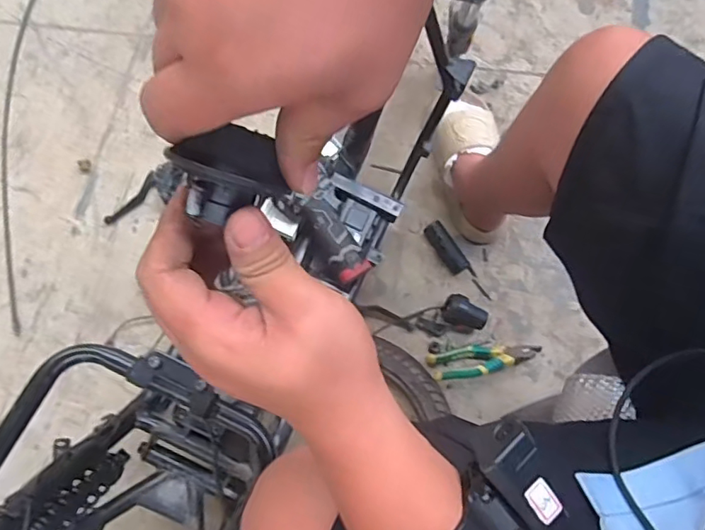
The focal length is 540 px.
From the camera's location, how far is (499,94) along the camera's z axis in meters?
1.039

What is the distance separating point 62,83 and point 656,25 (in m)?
1.167

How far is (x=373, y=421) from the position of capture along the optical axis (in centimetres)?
26.0

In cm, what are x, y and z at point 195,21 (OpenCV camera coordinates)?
(-5.0, -7.7, 17.2)

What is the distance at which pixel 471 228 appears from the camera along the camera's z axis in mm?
958

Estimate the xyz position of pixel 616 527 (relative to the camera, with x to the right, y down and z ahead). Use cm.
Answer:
(17.5, 17.4, 35.9)

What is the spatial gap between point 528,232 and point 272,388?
0.817 m

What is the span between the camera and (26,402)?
1.430 feet

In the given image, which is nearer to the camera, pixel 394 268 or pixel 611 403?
pixel 611 403

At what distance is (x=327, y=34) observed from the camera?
0.559ft

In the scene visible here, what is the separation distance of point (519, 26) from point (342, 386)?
1.045m

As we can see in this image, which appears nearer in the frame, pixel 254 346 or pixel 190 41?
pixel 190 41

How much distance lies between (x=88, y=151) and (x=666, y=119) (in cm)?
92.4

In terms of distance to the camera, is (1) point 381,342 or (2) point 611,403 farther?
(1) point 381,342

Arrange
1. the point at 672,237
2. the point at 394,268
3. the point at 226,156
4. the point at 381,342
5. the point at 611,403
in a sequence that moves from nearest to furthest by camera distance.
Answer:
the point at 226,156 < the point at 672,237 < the point at 611,403 < the point at 381,342 < the point at 394,268

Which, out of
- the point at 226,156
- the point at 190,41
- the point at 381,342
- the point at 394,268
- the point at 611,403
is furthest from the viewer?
the point at 394,268

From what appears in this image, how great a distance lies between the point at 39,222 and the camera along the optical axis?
3.126ft

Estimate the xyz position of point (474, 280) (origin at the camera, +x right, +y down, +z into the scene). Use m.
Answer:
(0.214, 0.027, 0.948)

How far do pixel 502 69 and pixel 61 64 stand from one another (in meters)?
0.843

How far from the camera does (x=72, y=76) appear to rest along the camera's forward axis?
1.020 metres

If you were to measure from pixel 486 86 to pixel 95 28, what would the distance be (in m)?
0.761

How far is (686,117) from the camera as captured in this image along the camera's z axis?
41.4cm

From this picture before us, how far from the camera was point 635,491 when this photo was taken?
38.0 centimetres
